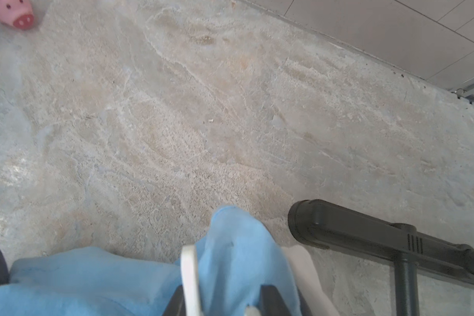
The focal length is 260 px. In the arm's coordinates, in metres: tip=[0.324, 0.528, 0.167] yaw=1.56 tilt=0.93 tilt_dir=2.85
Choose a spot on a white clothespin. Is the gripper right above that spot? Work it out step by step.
White clothespin: pixel (193, 288)
Where the gripper would land: (227, 297)
Offset right in the picture ≈ -0.016 m
Offset up in the picture ≈ 0.004 m
Picture right, in the arm's axes = (cos(yaw), sin(yaw)) = (cos(1.56), sin(1.56)) = (0.011, 1.000)
Picture up, in the arm's axes = (-sin(yaw), cos(yaw)) = (-1.000, 0.011)
Move = offset right × picture right + offset up × picture up = -0.016 × (0.011, 1.000) + 0.004 × (-1.000, 0.011) = (-0.004, -0.016) m
Goal = tip + move = (0.324, 0.528) + (-0.004, -0.016) = (0.320, 0.512) m
Length of the move = √((-0.004)² + (-0.016)²) = 0.016 m
Lined up (within 0.02 m)? 0.016 < 0.02, so yes
